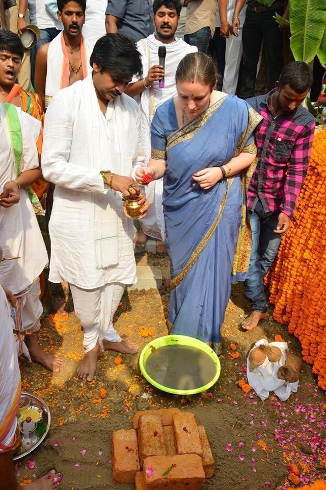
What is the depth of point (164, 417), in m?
2.81
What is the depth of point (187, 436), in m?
2.57
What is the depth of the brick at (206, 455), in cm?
256.6
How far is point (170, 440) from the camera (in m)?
2.62
